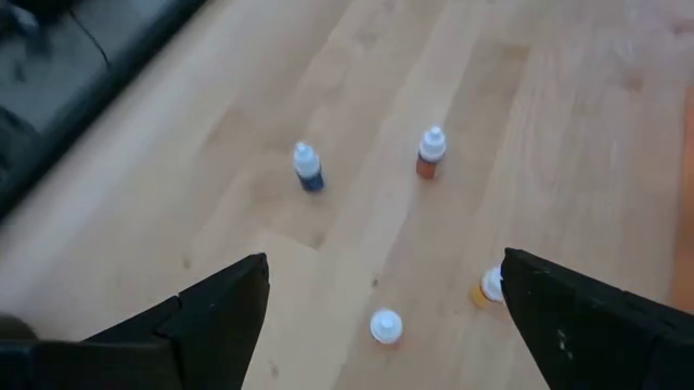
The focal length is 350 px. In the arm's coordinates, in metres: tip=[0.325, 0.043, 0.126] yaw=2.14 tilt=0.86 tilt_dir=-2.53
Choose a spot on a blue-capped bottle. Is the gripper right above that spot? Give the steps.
Blue-capped bottle: pixel (307, 161)
Spot straight below the gripper: (377, 320)
Error right in the picture ≈ -0.045 m
Error up in the picture ≈ 0.106 m
Picture right, in the arm's axes = (cos(yaw), sin(yaw)) = (cos(2.14), sin(2.14)) = (-0.539, 0.842)
Picture up, in the arm's axes = (-sin(yaw), cos(yaw)) = (-0.842, -0.539)
Move = error right × picture right + error up × picture up = -0.045 × (-0.539, 0.842) + 0.106 × (-0.842, -0.539) = (-0.065, -0.095) m
Goal = tip + move = (0.325, 0.043) + (-0.065, -0.095) = (0.260, -0.052) m
Distance to move = √((-0.065)² + (-0.095)²) = 0.115 m
Lined up (within 0.02 m)? 0.115 ≥ 0.02, so no
